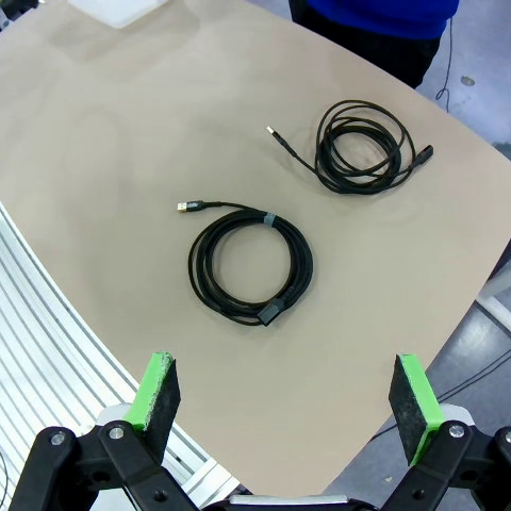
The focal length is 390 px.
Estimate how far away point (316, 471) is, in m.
0.397
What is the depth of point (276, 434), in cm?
41.2
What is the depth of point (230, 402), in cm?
42.5
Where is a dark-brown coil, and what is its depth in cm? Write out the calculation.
Location: (199, 272)
Endpoints: (188, 262), (312, 266)
Size in pixels = sqrt((312 - 188)**2 + (266 - 262)**2) = 124 px
Actual size ~ 15.5 cm
Depth = focal length * actual size / size in pixels = 390 * 15.5 / 124 = 48.8 cm
